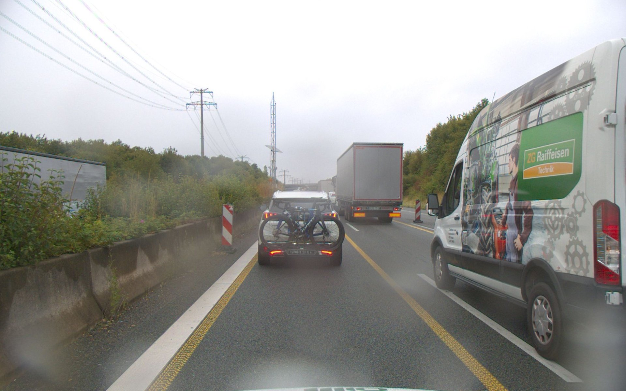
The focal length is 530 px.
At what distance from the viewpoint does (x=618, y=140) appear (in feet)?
13.1

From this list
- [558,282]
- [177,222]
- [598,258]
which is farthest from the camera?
[177,222]

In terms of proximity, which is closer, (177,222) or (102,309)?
(102,309)

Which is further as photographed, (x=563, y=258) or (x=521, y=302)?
(x=521, y=302)

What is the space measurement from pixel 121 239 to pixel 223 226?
8321mm

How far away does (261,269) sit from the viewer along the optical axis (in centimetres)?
1059

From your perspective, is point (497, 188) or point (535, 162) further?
point (497, 188)

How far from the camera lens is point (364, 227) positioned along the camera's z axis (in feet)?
80.4

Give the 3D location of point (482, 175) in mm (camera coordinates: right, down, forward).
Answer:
(2159, -217, 6900)

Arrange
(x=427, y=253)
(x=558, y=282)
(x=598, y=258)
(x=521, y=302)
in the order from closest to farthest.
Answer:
(x=598, y=258) < (x=558, y=282) < (x=521, y=302) < (x=427, y=253)

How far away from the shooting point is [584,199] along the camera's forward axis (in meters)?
4.43

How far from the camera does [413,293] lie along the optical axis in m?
8.16

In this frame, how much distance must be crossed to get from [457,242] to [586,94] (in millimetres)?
3810

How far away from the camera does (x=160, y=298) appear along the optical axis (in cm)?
759

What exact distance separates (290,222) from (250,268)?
146 centimetres

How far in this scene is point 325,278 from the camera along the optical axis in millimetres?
9725

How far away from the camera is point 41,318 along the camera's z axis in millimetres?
4921

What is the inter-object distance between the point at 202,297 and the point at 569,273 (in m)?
5.02

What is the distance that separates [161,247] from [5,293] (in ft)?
15.5

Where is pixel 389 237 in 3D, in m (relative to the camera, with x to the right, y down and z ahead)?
(2.57, 1.54, 18.92)

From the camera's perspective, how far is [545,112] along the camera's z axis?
5.24 meters

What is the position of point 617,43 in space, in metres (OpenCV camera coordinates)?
(2.39, -1.13, 4.20)

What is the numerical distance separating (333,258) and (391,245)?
6.08m
